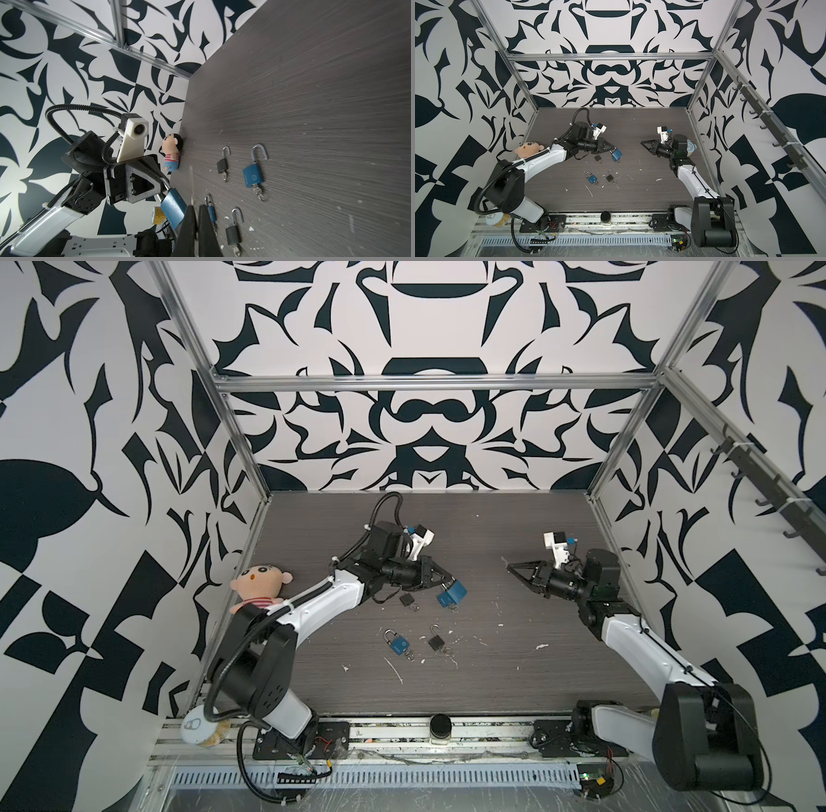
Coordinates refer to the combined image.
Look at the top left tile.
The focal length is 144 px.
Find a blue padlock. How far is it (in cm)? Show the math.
Pixel: (173, 207)
Opposite edges: (160, 207), (181, 196)
Apparent size = √((181 − 160)² + (207 − 196)²) = 24 px
True size ≈ 3.5 cm
Depth = focal length × true size ÷ apparent size = 144 × 3.5 ÷ 24 = 21.0 cm
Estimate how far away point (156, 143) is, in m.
0.856
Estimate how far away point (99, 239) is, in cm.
45.2
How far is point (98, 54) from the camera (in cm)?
74.7
